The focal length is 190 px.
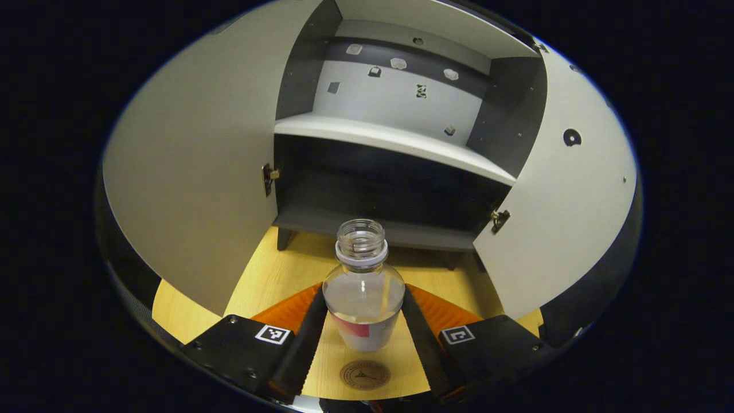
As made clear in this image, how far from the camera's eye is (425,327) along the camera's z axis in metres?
0.078

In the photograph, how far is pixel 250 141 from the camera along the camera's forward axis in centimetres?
17.5

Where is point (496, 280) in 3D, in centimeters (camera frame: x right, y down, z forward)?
(23.9, 14.8, 25.1)

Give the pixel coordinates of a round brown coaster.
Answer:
[364,374]

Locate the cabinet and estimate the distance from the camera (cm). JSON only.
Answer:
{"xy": [396, 143], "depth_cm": 23.7}

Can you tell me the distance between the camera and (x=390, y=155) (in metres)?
0.484

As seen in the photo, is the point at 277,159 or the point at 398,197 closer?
the point at 277,159

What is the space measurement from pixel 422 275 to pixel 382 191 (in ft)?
0.845

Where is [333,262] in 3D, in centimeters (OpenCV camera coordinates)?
(-7.6, 13.7, 39.7)

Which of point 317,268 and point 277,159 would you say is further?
point 317,268

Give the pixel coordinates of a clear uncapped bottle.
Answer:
[362,297]

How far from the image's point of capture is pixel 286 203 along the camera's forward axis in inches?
13.49

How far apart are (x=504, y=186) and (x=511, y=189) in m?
0.022

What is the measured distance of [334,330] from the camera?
26.5 cm

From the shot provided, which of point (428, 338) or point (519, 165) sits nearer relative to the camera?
point (428, 338)

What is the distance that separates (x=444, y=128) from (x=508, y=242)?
40.1 centimetres

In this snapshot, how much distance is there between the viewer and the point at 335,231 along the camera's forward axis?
0.312 metres

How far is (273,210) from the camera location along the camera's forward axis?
293 mm

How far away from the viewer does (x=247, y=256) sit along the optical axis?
21.7cm

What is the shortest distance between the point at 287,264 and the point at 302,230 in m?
0.134
